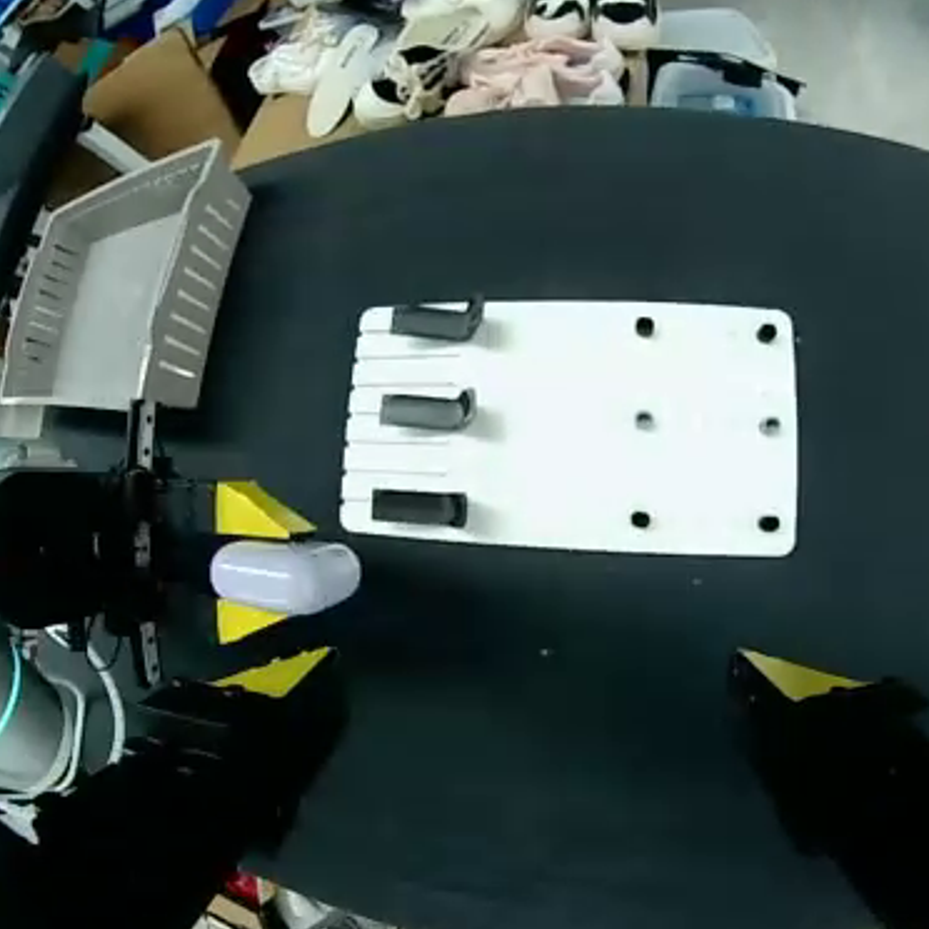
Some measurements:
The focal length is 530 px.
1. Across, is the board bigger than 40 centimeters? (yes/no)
no
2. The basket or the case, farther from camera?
the basket
